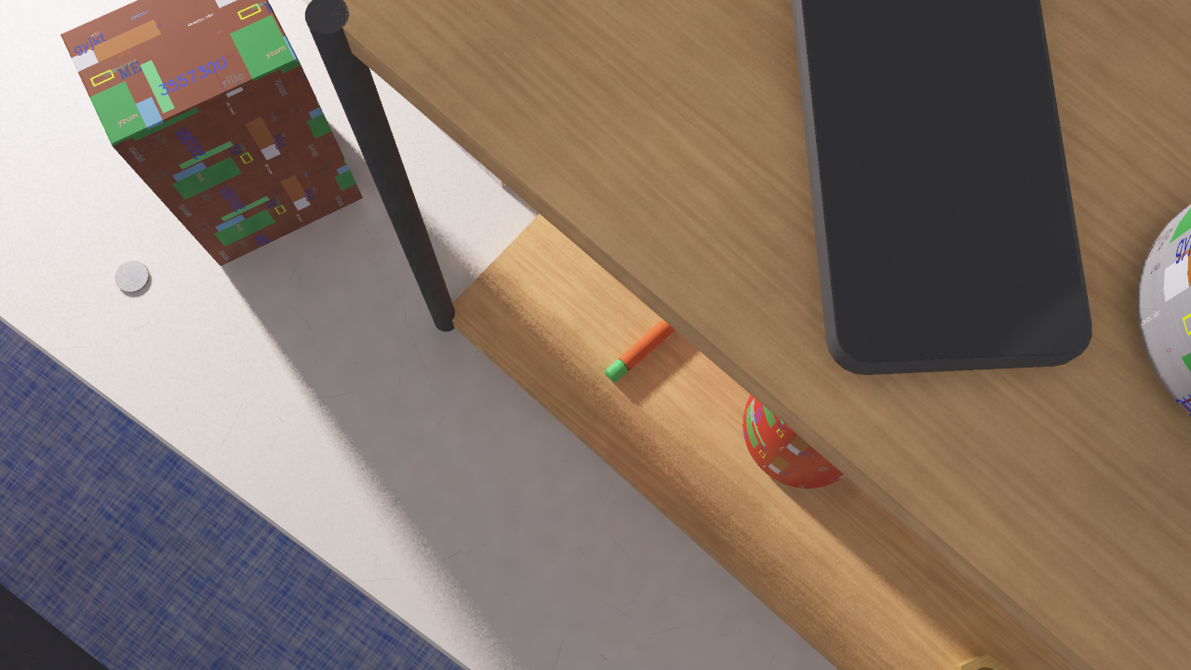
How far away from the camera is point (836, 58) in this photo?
354 mm

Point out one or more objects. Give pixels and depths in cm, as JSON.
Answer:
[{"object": "coin", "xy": [132, 276], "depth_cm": 69.0}]

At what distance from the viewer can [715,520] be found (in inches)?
25.40

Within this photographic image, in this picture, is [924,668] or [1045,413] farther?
[924,668]

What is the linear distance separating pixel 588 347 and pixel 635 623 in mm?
148

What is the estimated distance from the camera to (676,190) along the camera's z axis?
1.153 feet

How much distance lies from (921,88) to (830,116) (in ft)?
0.09

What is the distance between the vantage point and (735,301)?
0.34 metres

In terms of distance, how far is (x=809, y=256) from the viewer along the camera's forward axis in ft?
1.14

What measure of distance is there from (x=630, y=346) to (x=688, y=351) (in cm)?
3.1

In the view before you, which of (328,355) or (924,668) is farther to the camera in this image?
(328,355)

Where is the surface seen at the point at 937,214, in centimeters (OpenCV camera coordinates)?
(9.5, -3.3, 34.2)

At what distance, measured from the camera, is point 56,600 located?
4.870 ft

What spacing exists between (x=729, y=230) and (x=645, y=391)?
320 mm

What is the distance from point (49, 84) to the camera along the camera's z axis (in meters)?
0.72

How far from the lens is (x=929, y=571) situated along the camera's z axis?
2.098 feet

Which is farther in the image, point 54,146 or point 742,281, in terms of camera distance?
point 54,146

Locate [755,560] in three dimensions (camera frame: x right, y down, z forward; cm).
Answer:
(8.3, 11.7, 64.0)
